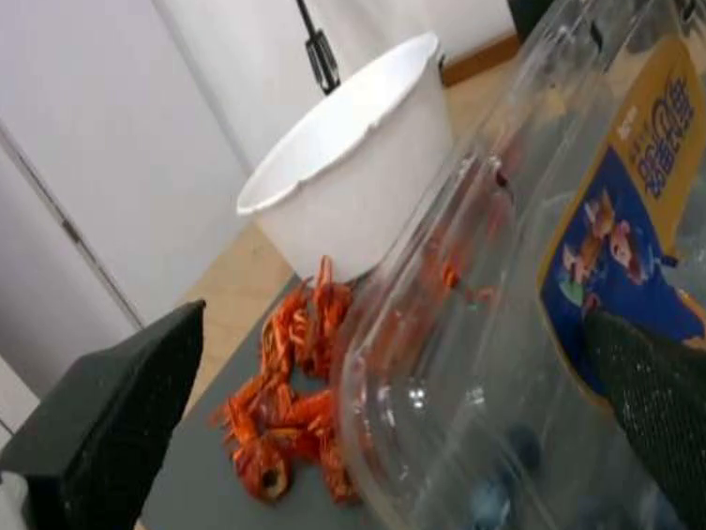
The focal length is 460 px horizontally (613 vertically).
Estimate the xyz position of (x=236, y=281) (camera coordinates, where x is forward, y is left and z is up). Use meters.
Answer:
(0.641, 0.164, -0.019)

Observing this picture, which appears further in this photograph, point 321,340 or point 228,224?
point 228,224

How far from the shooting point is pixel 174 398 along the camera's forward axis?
10.2cm

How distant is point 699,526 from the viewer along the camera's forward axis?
0.078 m

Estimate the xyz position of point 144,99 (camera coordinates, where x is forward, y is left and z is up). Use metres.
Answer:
(1.117, 0.504, 0.298)

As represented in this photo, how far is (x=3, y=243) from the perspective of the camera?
98.1 centimetres

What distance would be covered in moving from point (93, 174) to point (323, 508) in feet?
3.389

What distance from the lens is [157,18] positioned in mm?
1130

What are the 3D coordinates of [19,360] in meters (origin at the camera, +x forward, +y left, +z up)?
(1.007, 0.746, -0.161)

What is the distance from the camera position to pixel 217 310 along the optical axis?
2.016 ft

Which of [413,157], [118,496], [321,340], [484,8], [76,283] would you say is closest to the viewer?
[118,496]

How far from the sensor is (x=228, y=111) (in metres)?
1.190

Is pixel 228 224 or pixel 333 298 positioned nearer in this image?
pixel 333 298

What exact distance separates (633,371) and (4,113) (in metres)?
1.215

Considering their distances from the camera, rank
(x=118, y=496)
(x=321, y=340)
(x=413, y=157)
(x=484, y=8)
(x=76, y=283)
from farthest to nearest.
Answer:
(x=76, y=283)
(x=484, y=8)
(x=413, y=157)
(x=321, y=340)
(x=118, y=496)

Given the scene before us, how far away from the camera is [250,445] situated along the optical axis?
0.936 feet

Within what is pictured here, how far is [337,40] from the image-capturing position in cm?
84.9

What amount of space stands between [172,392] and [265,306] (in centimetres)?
41.7

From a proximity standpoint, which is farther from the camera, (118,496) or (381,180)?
(381,180)

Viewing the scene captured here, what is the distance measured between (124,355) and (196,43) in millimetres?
1158

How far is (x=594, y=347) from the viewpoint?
0.112m

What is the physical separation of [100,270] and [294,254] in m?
0.841

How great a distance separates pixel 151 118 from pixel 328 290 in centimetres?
93.4
